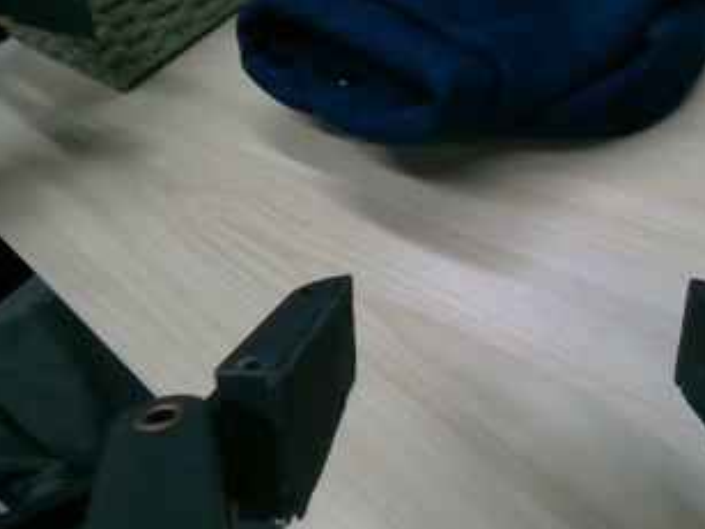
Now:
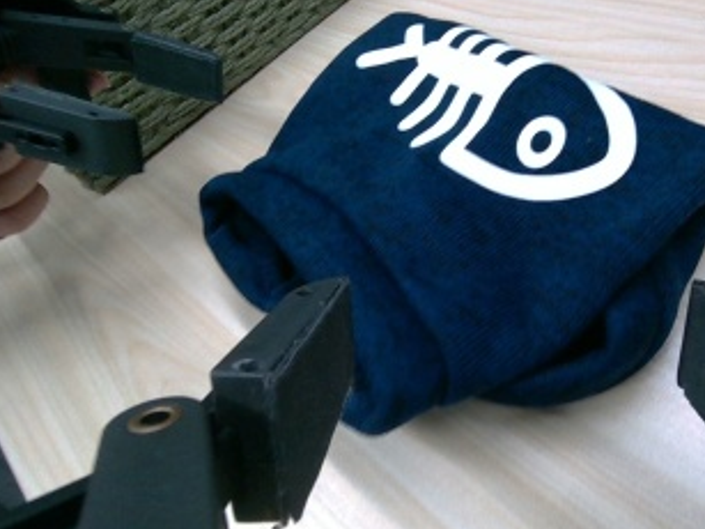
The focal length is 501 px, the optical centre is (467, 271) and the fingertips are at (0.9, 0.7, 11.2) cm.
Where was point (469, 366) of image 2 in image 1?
[522, 69]
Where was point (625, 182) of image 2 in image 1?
out of view
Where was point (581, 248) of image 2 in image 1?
out of view
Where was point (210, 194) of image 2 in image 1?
[248, 15]
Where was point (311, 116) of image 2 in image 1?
out of view
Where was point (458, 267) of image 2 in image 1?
[500, 16]
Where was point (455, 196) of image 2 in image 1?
out of view
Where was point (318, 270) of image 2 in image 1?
[364, 32]
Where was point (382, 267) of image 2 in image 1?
[424, 25]
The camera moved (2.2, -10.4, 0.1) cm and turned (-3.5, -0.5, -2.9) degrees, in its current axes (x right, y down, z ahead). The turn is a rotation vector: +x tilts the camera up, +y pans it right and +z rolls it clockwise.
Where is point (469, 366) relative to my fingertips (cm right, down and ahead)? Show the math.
Same point in image 1: (522, 69)
Lens distortion: small
Without the rotation = (522, 69) rotated by (3.5, 0.5, 2.9) degrees = (539, 36)
Shift in y = 36 − 366 = -330 px
Pixels from centre = 36 − 271 = -235 px
Depth = (focal length × move down − pixels from centre × move ahead) ÷ shift = (501 × (-10.4) − (-235) × 0.1) ÷ (-330) = (-5210.4 − (-23.5)) ÷ (-330) = -5186.9 ÷ (-330) = 15.7 cm
Right of the camera = (x − centre x) × depth ÷ focal length = (469 − 467) × 15.7 ÷ 501 = 0.1 cm
Down from the camera = (y − centre y) × depth ÷ focal length = (366 − 271) × 15.7 ÷ 501 = 3.0 cm
Offset = (right, down, depth) − fingertips = (0.1, 3.0, 15.7) − (0.9, 0.7, 11.2) = (-0.8, 2.3, 4.5) cm
Is that point where the fingertips would close? no
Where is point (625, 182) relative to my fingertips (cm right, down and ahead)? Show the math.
Same point in image 1: out of view, so can't triangulate
Depth by eye ≈ 17.6 cm
Right of the camera = (x − centre x) × depth ÷ focal length = (625 − 467) × 17.6 ÷ 501 = 5.6 cm
Down from the camera = (y − centre y) × depth ÷ focal length = (182 − 271) × 17.6 ÷ 501 = -3.1 cm
Offset = (right, down, depth) − fingertips = (5.6, -3.1, 17.6) − (0.9, 0.7, 11.2) = (4.7, -3.8, 6.4) cm
Is that point where the fingertips would close? no
